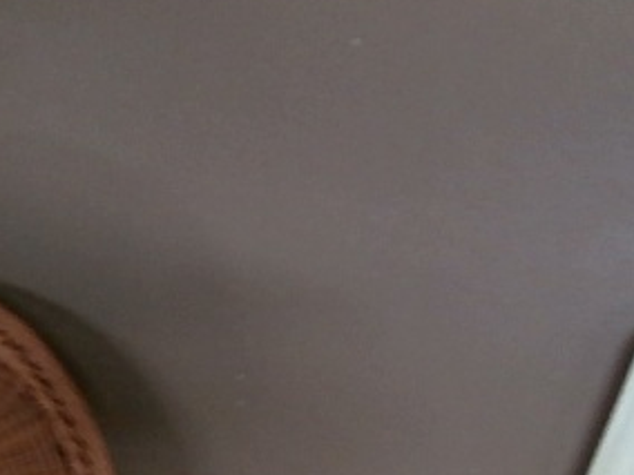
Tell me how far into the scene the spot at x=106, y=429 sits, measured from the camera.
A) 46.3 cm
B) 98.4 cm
A

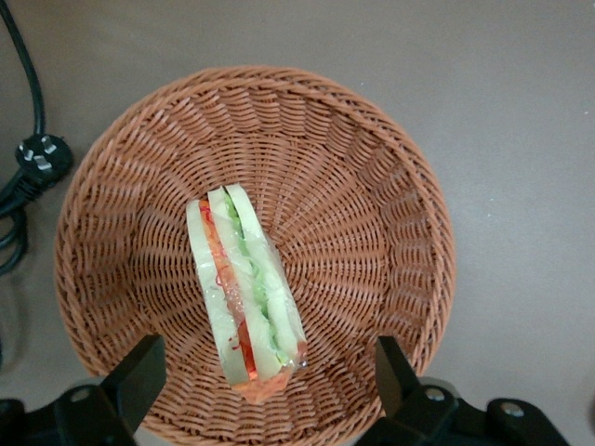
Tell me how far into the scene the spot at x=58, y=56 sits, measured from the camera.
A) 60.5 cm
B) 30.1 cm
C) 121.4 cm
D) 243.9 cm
B

